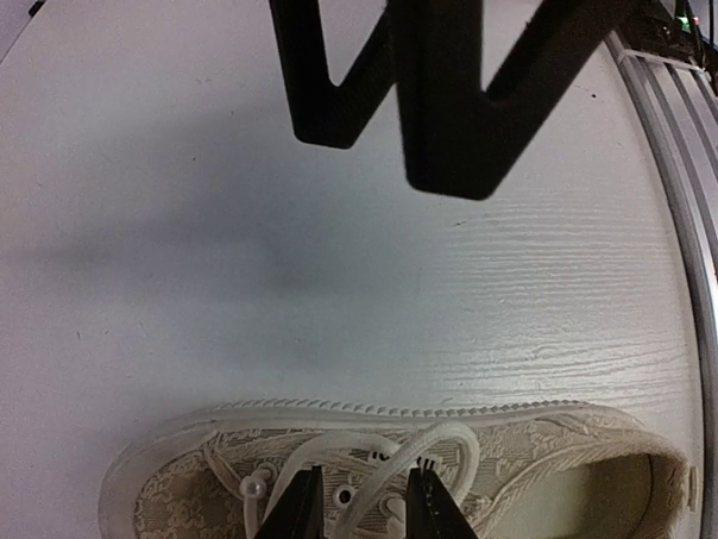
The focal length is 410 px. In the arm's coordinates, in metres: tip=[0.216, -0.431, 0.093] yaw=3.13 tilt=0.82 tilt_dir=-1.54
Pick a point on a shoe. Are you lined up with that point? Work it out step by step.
Shoe: pixel (561, 484)
Going straight down, the gripper lands at: (376, 471)
Error right in the image ≈ 0.071 m
Error up in the image ≈ -0.012 m
Image right, in the arm's axes = (cos(yaw), sin(yaw)) = (cos(3.13), sin(3.13)) = (-1.000, 0.012)
Image up, in the arm's axes = (-sin(yaw), cos(yaw)) = (-0.012, -1.000)
Move = error right × image right + error up × image up = 0.071 × (-1.000, 0.012) + (-0.012) × (-0.012, -1.000) = (-0.071, 0.013) m
Goal = tip + move = (0.216, -0.431) + (-0.071, 0.013) = (0.145, -0.418) m
Length of the move = √((-0.071)² + 0.013²) = 0.072 m
Lined up (within 0.02 m)? 0.072 ≥ 0.02, so no
